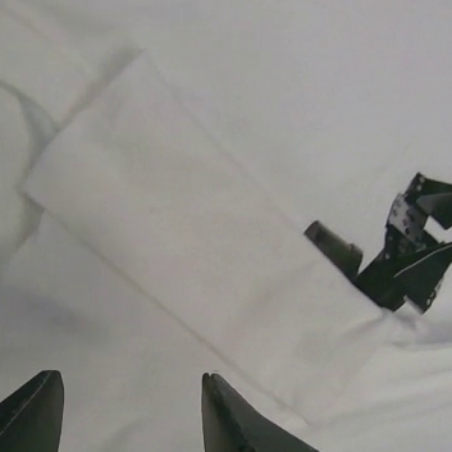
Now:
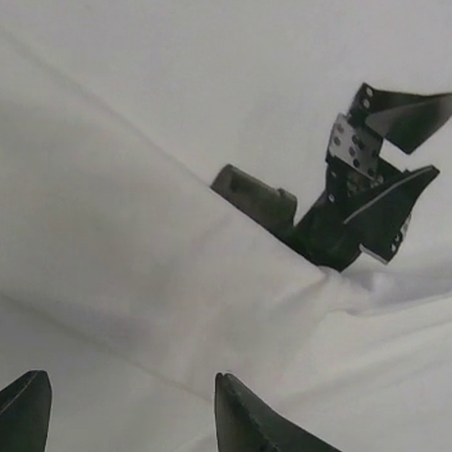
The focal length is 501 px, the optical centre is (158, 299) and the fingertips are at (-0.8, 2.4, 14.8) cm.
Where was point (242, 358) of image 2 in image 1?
[314, 373]
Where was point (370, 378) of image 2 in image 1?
[407, 405]
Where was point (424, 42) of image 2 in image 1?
out of view
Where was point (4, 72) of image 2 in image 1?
[183, 136]
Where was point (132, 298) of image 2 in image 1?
[241, 314]
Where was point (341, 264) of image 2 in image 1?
[391, 308]
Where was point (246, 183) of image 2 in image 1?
[327, 236]
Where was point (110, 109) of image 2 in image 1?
[246, 171]
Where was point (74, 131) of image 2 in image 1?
[220, 183]
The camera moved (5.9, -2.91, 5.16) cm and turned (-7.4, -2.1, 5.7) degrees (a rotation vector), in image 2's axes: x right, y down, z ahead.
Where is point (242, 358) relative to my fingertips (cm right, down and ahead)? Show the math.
In image 1: (314, 373)
Lens distortion: small
With the camera's turn undone = (314, 373) rotated by (7.4, 2.1, -5.7) degrees = (336, 292)
Parallax in x = 336 - 242 = 94 px
Pixels from centre = 336 - 158 = 178 px
Depth = (focal length · move right - pixels from centre · move ahead) / parallax = (501 · 5.9 - 178 · 5.16) / 94 = (2955.9 - 918.48) / 94 = 2037.42 / 94 = 21.7 cm
Right of the camera = (x - centre x) · depth / focal length = (242 - 158) · 21.7 / 501 = 3.6 cm
Down from the camera = (y - centre y) · depth / focal length = (358 - 299) · 21.7 / 501 = 2.6 cm
Offset = (right, down, depth) - fingertips = (3.6, 2.6, 21.7) - (-0.8, 2.4, 14.8) = (4.4, 0.2, 6.9) cm
Between the fingers? no
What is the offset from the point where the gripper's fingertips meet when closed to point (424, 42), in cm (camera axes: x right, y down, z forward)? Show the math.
In image 1: out of view, so can't triangulate
Depth by eye ≈ 20.6 cm
Right of the camera ≈ 11.1 cm
Down from the camera ≈ -10.7 cm
Offset = (right, down, depth) - fingertips = (11.1, -10.7, 20.6) - (-0.8, 2.4, 14.8) = (11.9, -13.1, 5.8) cm
Between the fingers? no
